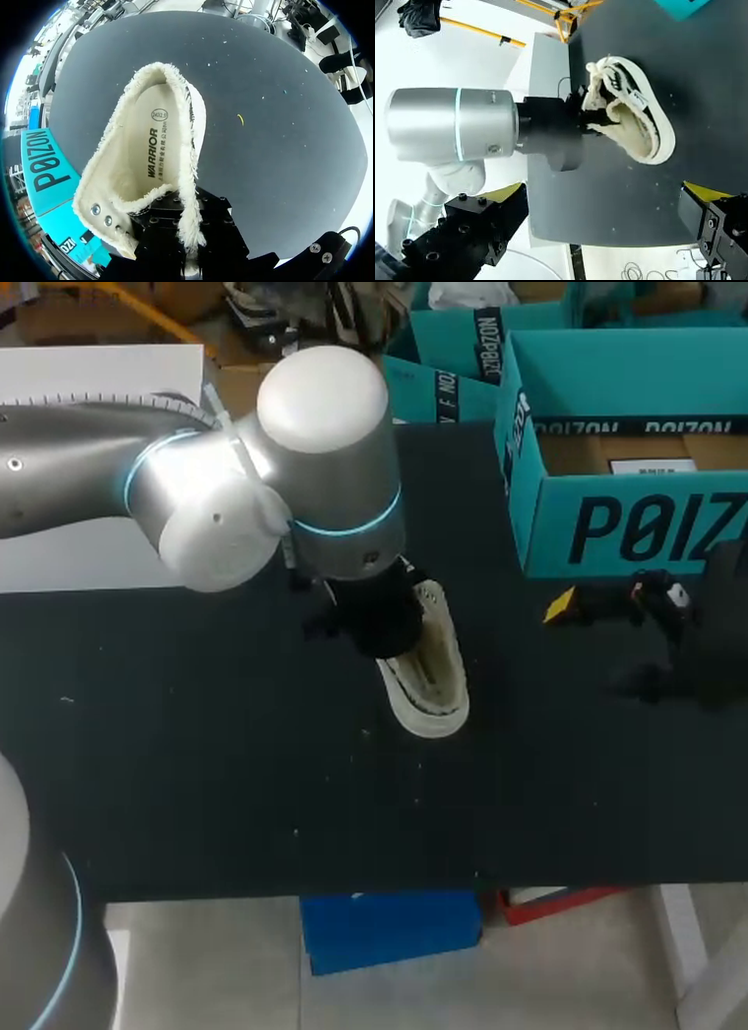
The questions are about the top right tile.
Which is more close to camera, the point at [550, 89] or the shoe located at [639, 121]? Of the point at [550, 89] and the shoe located at [639, 121], the shallower in depth is the shoe located at [639, 121].
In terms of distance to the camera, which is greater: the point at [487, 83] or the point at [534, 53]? Between the point at [487, 83] and the point at [534, 53], the greater distance from the camera belongs to the point at [487, 83].
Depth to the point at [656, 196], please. The z-distance from the camera to the point at [656, 196] is 31.6 cm.
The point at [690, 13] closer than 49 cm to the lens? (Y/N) Y.
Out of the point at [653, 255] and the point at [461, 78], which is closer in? Out of the point at [653, 255] and the point at [461, 78], closest to the camera is the point at [653, 255].
